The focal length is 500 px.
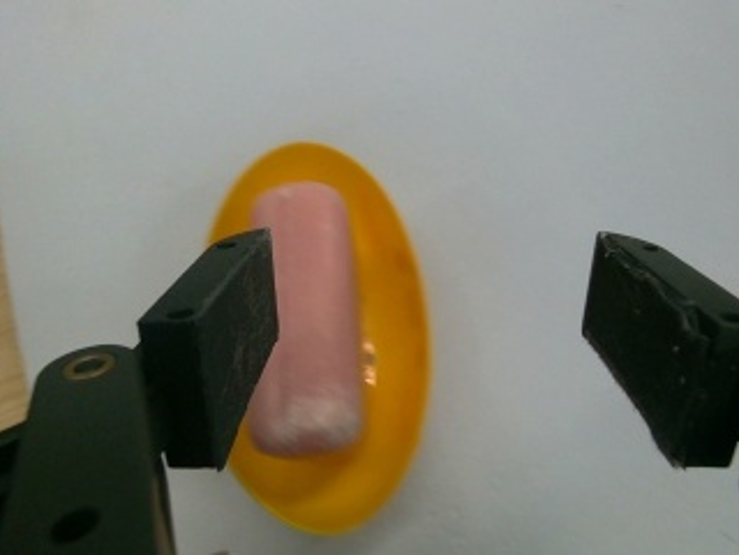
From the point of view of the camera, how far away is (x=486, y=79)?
0.275 meters

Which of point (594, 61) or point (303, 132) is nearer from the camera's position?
point (303, 132)

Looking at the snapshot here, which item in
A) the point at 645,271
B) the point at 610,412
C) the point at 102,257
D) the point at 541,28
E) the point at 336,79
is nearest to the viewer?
the point at 645,271

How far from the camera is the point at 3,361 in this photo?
0.754ft

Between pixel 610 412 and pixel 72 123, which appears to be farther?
pixel 72 123

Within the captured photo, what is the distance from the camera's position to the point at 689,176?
0.253 meters

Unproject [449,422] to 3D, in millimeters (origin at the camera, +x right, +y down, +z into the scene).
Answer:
(33, 59, 202)

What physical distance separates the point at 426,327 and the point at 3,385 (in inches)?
7.50

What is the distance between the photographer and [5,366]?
0.752 ft

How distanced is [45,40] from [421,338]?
263 mm

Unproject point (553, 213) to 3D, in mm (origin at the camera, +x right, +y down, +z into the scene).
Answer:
(91, -31, 242)

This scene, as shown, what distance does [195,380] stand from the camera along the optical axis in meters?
0.077

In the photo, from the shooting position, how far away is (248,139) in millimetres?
254

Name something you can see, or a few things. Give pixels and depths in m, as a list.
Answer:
- small orange oval dish (393, 287): 0.185 m

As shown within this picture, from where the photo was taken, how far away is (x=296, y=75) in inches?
10.69

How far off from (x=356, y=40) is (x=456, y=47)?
0.057 m

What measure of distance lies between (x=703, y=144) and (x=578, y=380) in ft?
0.518

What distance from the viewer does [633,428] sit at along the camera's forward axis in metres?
0.202
